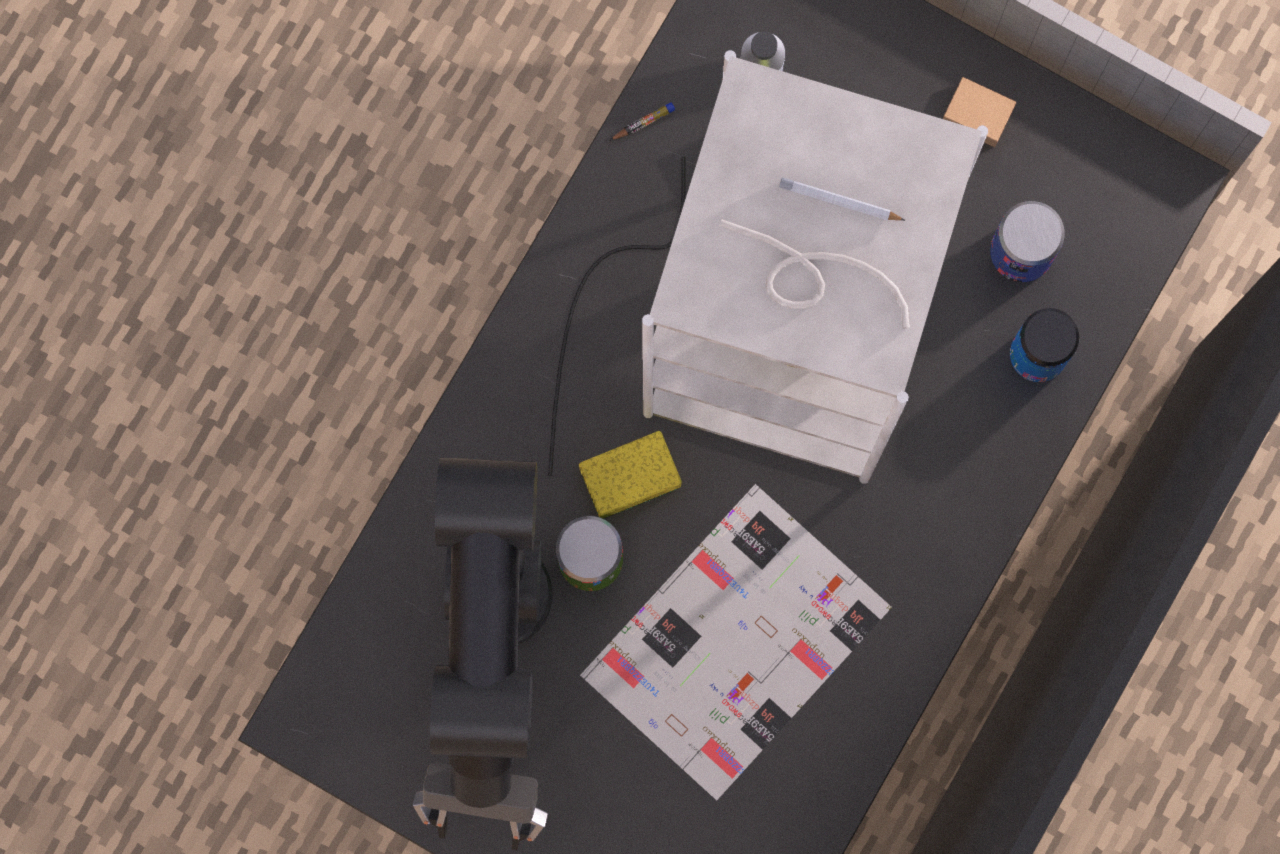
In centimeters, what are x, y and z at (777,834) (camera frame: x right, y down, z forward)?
(15.5, 46.1, 394.0)

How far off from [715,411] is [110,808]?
1.340 metres

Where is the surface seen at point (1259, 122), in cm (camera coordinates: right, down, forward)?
(70.1, -34.4, 394.2)

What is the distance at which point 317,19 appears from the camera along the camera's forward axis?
5054 mm

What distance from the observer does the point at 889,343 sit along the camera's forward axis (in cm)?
339.8

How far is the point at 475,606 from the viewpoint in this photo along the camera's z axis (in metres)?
3.567

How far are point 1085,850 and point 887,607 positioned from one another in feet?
3.410

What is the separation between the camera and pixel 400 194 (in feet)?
16.458

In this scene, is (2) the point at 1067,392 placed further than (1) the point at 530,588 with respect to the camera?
Yes

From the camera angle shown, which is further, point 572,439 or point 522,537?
point 572,439

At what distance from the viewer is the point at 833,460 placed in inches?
156.95

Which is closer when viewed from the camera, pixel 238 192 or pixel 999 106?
pixel 999 106

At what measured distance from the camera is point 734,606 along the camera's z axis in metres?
3.977

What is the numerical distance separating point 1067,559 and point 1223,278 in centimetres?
46.6

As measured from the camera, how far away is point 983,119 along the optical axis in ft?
13.209

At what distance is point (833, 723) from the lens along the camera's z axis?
3958 mm

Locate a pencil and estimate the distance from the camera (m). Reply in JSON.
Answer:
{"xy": [645, 121], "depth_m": 4.049}

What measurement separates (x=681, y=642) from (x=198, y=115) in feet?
4.734
